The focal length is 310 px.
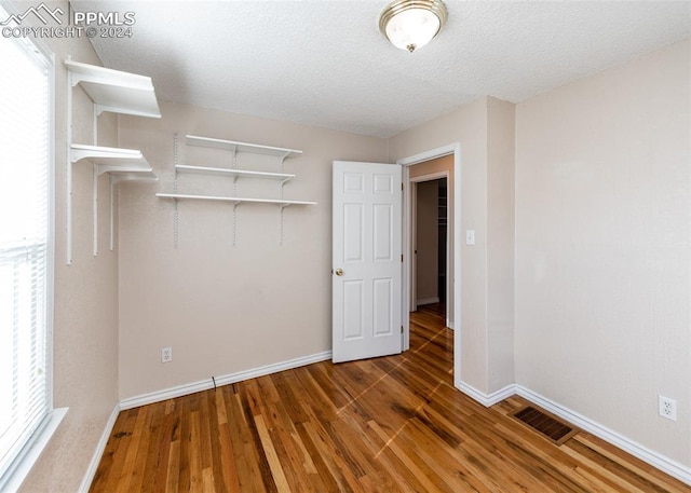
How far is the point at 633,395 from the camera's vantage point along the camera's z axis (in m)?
1.87

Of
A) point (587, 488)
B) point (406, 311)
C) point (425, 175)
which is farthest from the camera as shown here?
point (425, 175)

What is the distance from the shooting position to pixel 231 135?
8.88ft

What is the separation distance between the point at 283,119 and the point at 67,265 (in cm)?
212

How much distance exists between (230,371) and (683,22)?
3711mm

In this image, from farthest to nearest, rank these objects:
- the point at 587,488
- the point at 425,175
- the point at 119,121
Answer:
the point at 425,175, the point at 119,121, the point at 587,488

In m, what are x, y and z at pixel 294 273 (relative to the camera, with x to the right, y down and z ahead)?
(-0.50, 0.27, 3.01)

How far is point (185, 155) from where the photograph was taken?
252cm

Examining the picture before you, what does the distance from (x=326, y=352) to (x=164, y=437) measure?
5.09 feet

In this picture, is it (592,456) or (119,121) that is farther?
(119,121)

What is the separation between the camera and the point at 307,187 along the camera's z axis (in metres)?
3.06

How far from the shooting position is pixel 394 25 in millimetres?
1487

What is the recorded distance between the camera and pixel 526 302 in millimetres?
2475

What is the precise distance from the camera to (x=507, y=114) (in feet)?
8.10

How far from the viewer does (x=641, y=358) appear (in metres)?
1.84

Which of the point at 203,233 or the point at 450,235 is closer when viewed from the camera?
the point at 203,233

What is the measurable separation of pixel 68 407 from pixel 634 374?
9.91 feet

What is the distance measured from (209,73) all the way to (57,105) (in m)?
1.05

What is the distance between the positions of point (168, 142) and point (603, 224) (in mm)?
3211

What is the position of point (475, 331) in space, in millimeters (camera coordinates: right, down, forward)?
(1056, 692, 2484)

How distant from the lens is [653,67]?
5.82ft

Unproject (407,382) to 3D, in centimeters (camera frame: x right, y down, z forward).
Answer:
(55, 121, 271)

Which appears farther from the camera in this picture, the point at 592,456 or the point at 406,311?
the point at 406,311
